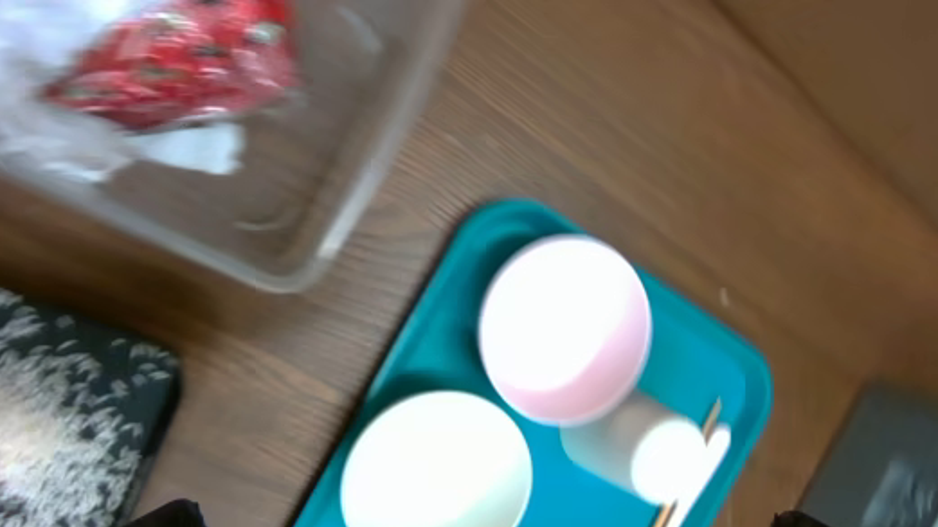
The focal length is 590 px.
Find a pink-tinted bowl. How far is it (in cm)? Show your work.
Position in the image: (564, 322)
Edge pixels: (565, 236), (565, 425)
Apparent size = 425 - 236 = 189 px
Actual size ~ 12.3 cm
Distance = focal length * actual size / apparent size = 590 * 12.3 / 189 = 38.4 cm
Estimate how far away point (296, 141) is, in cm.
35.1
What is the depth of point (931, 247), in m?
0.55
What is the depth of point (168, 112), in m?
0.29
